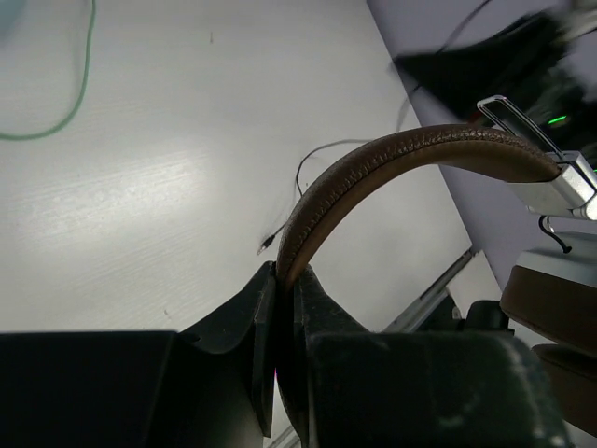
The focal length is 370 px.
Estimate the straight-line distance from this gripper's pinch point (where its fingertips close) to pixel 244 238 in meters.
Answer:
0.331

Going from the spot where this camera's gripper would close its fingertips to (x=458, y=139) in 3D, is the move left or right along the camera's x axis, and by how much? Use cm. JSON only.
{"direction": "right", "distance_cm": 6.1}

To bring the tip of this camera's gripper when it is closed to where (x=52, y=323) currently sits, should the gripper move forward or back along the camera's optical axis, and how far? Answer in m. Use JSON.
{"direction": "forward", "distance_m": 0.179}

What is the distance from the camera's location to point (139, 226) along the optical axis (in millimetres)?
396

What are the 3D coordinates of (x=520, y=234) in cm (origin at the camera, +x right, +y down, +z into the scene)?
(47.1, 1.2, 77.6)

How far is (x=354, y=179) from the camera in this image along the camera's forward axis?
0.404 ft

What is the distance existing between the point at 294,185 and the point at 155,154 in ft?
0.664

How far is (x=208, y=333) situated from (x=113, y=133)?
39.7 cm

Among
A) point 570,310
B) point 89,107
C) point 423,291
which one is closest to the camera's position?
point 570,310

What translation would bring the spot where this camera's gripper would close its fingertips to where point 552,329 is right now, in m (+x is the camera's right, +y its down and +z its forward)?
(0.114, 0.027, 0.005)

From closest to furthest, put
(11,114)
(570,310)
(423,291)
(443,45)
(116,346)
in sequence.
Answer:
(116,346)
(570,310)
(11,114)
(423,291)
(443,45)

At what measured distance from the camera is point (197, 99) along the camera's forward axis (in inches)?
18.82

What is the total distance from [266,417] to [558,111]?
1.112ft

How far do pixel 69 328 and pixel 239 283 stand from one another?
0.604ft

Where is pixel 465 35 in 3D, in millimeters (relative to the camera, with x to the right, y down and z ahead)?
(323, -383, 712)

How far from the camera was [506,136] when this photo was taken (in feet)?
0.422

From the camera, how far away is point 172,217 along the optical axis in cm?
42.0

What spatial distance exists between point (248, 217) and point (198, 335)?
16.36 inches

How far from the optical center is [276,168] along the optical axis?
53.4 cm

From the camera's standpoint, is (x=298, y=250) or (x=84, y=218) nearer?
(x=298, y=250)

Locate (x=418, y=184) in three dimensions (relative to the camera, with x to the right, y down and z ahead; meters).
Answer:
(0.245, -0.094, 0.761)

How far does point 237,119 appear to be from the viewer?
512 mm

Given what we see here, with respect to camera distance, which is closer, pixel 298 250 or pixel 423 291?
pixel 298 250

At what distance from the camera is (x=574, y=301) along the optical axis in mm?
150

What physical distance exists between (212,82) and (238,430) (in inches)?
19.92

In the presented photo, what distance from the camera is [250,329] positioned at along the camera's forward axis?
79 mm

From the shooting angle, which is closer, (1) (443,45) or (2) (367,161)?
(2) (367,161)
